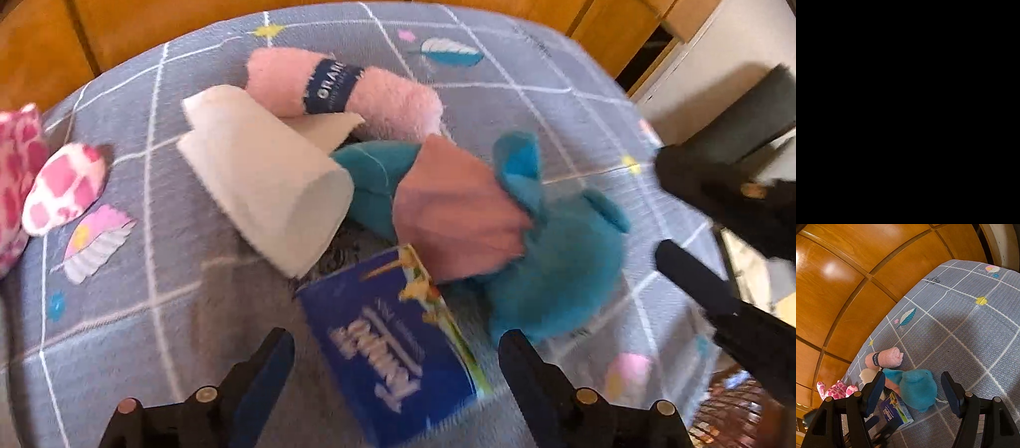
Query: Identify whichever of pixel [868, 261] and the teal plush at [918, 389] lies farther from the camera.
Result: pixel [868, 261]
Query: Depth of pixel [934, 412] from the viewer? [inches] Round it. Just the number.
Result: 6
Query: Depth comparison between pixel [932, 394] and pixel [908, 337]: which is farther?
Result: pixel [908, 337]
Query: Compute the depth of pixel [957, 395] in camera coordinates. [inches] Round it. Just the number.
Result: 3
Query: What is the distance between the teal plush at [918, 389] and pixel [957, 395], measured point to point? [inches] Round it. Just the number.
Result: 3
